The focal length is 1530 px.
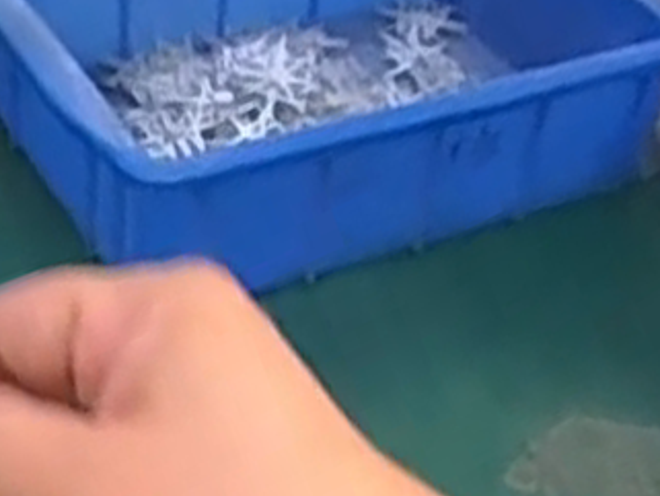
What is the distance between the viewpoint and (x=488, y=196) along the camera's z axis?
0.571 meters

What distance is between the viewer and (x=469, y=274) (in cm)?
56.8

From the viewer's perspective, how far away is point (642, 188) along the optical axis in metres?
0.616

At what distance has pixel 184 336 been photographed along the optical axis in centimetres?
27.9

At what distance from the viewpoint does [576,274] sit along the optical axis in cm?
57.9

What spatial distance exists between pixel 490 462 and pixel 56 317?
0.761 feet

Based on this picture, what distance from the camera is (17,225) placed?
0.556 metres

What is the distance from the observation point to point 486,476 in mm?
490

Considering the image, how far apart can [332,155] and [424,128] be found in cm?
3.9

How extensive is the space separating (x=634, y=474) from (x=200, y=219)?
0.164 metres

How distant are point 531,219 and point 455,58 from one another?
0.362 ft

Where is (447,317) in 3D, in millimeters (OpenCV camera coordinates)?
(42, 25, 549)

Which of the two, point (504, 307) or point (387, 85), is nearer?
point (504, 307)

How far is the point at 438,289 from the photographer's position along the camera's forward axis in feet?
1.834

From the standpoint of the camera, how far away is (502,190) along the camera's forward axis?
1.881ft

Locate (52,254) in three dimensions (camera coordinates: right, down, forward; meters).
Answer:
(-0.099, 0.002, 0.545)

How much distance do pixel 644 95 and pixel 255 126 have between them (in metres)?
0.149

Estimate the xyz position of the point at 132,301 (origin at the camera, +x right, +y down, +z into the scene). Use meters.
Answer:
(-0.038, 0.010, 0.292)

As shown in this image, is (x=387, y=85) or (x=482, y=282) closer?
(x=482, y=282)
